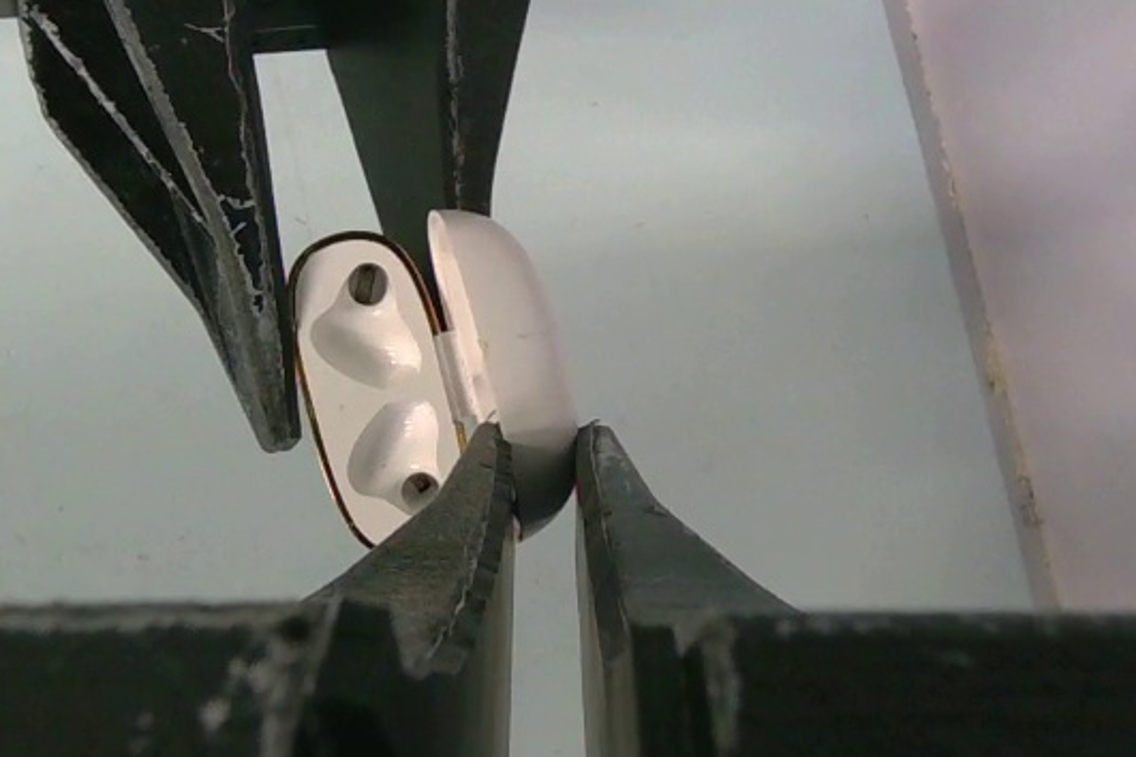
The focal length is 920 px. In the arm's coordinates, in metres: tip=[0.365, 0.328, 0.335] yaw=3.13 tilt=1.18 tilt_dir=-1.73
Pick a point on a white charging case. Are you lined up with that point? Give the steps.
White charging case: pixel (420, 371)
Going straight down, the gripper lands at: (547, 442)
Error right in the picture ~ -0.021 m
Error up in the picture ~ 0.011 m
Picture right, in the arm's axes = (cos(yaw), sin(yaw)) = (cos(3.13), sin(3.13)) = (-1.000, 0.012)
Picture up, in the arm's axes = (-sin(yaw), cos(yaw)) = (-0.012, -1.000)
Move = error right * picture right + error up * picture up = -0.021 * (-1.000, 0.012) + 0.011 * (-0.012, -1.000) = (0.021, -0.011) m
New position = tip + move = (0.365, 0.328) + (0.021, -0.011) = (0.386, 0.317) m
Length of the move = sqrt(0.021**2 + (-0.011)**2) = 0.024 m
Lined up (within 0.02 m)? 0.024 >= 0.02, so no
